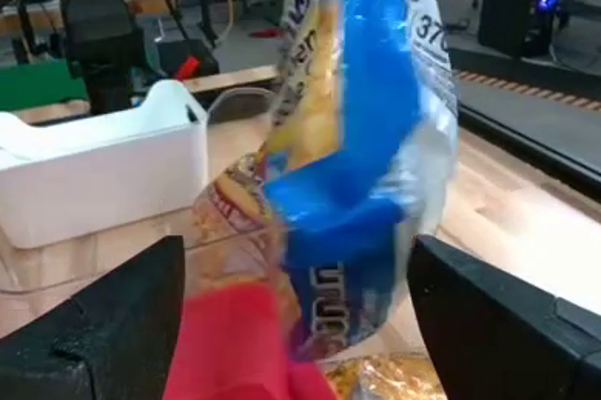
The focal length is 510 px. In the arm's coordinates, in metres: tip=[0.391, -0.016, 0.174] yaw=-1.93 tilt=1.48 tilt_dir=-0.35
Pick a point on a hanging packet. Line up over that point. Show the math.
Hanging packet: at (364, 103)
Going straight down, the gripper lands at: (308, 265)
Gap right in the picture ≈ 0.016 m
Gap up in the picture ≈ 0.015 m
Picture right, in the arm's axes = (cos(yaw), sin(yaw)) = (cos(-1.93), sin(-1.93)) = (-0.352, -0.936)
Picture up, in the arm's axes = (-sin(yaw), cos(yaw)) = (0.936, -0.352)
Move = gap right * picture right + gap up * picture up = 0.016 * (-0.352, -0.936) + 0.015 * (0.936, -0.352) = (0.008, -0.020) m
New position = tip + move = (0.391, -0.016) + (0.008, -0.020) = (0.399, -0.036) m
Distance to move = sqrt(0.008^2 + (-0.020)^2) = 0.022 m
Lined up before the move (within 0.02 m)? 0.022 >= 0.02, so no
